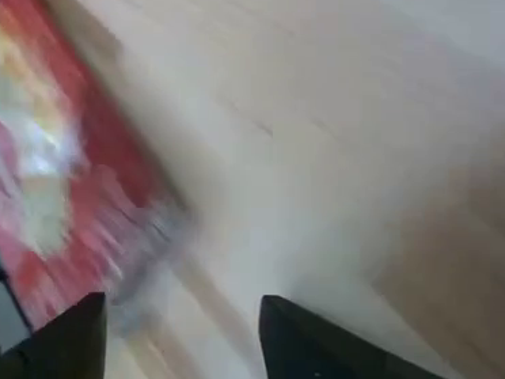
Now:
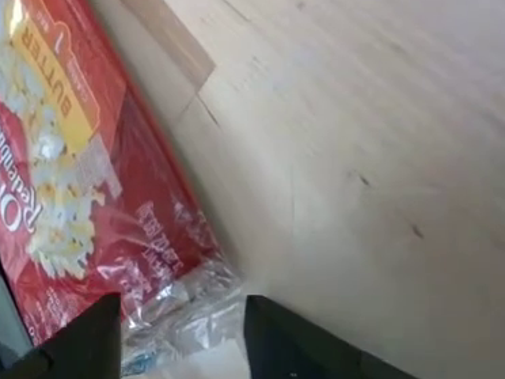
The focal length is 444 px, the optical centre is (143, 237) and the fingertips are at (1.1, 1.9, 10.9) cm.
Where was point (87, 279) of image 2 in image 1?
[71, 252]
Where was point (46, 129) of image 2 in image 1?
[30, 131]
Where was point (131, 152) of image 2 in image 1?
[92, 130]
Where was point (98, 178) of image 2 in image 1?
[72, 161]
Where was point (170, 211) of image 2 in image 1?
[128, 173]
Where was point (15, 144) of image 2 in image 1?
[7, 152]
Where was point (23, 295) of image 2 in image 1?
[21, 286]
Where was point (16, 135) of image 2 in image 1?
[7, 143]
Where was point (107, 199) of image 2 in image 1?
[81, 176]
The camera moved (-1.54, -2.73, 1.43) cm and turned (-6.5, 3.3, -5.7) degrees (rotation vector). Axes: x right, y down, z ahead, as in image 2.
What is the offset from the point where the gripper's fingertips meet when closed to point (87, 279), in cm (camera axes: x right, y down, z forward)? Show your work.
Match in image 1: (71, 252)
Lens distortion: small
Corrected for the turn = (71, 252) rotated by (6.5, -3.3, 5.7) degrees = (46, 193)
Shift in y = 193 − 279 = -86 px
Pixels from centre = 193 − 237 = -44 px
Depth = (focal length × move down − pixels from centre × move ahead) / shift = (444 × (-2.73) − (-44) × 1.43) / (-86) = (-1212.12 − (-62.92)) / (-86) = -1149.2 / (-86) = 13.4 cm
Right of the camera = (x − centre x) × depth / focal length = (87 − 143) × 13.4 / 444 = -1.7 cm
Down from the camera = (y − centre y) × depth / focal length = (279 − 237) × 13.4 / 444 = 1.3 cm
Offset = (right, down, depth) − fingertips = (-1.7, 1.3, 13.4) − (1.1, 1.9, 10.9) = (-2.8, -0.6, 2.5) cm
Would closing now pinch that exact spot? no
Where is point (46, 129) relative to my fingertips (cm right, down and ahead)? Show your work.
Match in image 1: (30, 131)
Lens distortion: small
Corrected for the turn = (30, 131) rotated by (6.5, -3.3, 5.7) degrees = (12, 61)
Shift in y = 61 − 129 = -68 px
Pixels from centre = 61 − 237 = -176 px
Depth = (focal length × move down − pixels from centre × move ahead) / shift = (444 × (-2.73) − (-176) × 1.43) / (-68) = (-1212.12 − (-251.68)) / (-68) = -960.44 / (-68) = 14.1 cm
Right of the camera = (x − centre x) × depth / focal length = (46 − 143) × 14.1 / 444 = -3.1 cm
Down from the camera = (y − centre y) × depth / focal length = (129 − 237) × 14.1 / 444 = -3.4 cm
Offset = (right, down, depth) − fingertips = (-3.1, -3.4, 14.1) − (1.1, 1.9, 10.9) = (-4.2, -5.3, 3.2) cm
Would closing now pinch that exact spot? no
